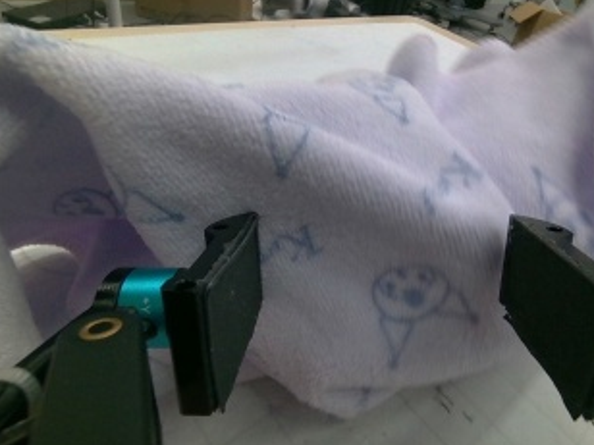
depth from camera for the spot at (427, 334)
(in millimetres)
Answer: I'd estimate 108 mm.
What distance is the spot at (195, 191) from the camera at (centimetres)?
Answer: It's 9.2 cm away.
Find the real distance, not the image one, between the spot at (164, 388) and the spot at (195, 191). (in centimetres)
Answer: About 7.3 cm, straight-line.
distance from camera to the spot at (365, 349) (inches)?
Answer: 4.2 in, roughly.
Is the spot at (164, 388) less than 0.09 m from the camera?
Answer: No.
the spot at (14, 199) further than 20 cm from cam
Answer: No.
